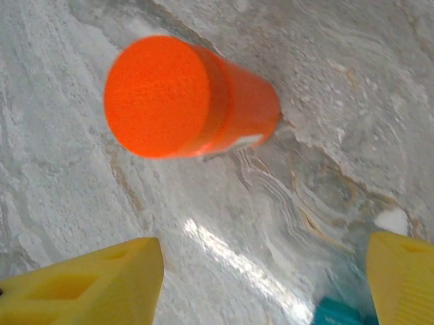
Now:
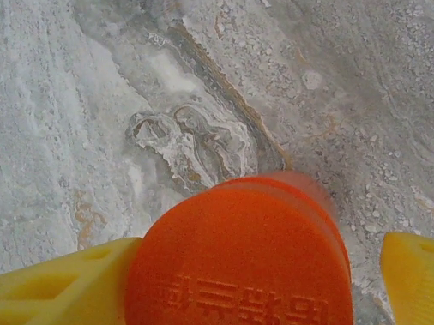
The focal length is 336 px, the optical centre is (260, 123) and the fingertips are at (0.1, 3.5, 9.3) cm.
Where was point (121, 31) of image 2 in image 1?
[104, 12]
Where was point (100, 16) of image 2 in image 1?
[88, 6]
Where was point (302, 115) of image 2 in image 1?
[240, 32]
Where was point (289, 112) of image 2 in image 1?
[230, 33]
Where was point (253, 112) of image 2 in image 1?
[206, 41]
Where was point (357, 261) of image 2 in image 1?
[300, 125]
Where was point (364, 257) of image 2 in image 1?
[304, 121]
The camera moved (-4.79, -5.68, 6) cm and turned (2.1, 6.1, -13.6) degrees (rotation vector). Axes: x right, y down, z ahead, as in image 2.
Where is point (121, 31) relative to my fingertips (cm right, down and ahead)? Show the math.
In image 1: (104, 12)
Lens distortion: small
Without the rotation = (104, 12) rotated by (-2.1, -6.1, 13.6) degrees = (92, -19)
Shift in y = -19 - 31 = -50 px
Pixels from centre = -19 - 123 = -142 px
Depth = (focal length × move down - pixels from centre × move ahead) / shift = (336 × (-5.68) - (-142) × 6) / (-50) = (-1908.48 - (-852)) / (-50) = -1056.48 / (-50) = 21.1 cm
Right of the camera = (x - centre x) × depth / focal length = (121 - 260) × 21.1 / 336 = -8.7 cm
Down from the camera = (y - centre y) × depth / focal length = (31 - 123) × 21.1 / 336 = -5.8 cm
From the fingertips = (right, down, depth) - fingertips = (-8.7, -5.8, 21.1) - (0.1, 3.5, 9.3) = (-8.8, -9.3, 11.8) cm
If I closed now, would that point be between the fingertips? no
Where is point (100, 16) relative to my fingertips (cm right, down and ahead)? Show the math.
In image 1: (88, 6)
Lens distortion: small
Without the rotation = (88, 6) rotated by (-2.1, -6.1, 13.6) degrees = (77, -30)
Shift in y = -30 - 16 = -46 px
Pixels from centre = -30 - 123 = -153 px
Depth = (focal length × move down - pixels from centre × move ahead) / shift = (336 × (-5.68) - (-153) × 6) / (-46) = (-1908.48 - (-918)) / (-46) = -990.48 / (-46) = 21.5 cm
Right of the camera ≈ -10.4 cm
Down from the camera ≈ -7.0 cm
From the fingertips = (right, down, depth) - fingertips = (-10.4, -7.0, 21.5) - (0.1, 3.5, 9.3) = (-10.5, -10.5, 12.2) cm
If I closed now, would that point be between the fingertips? no
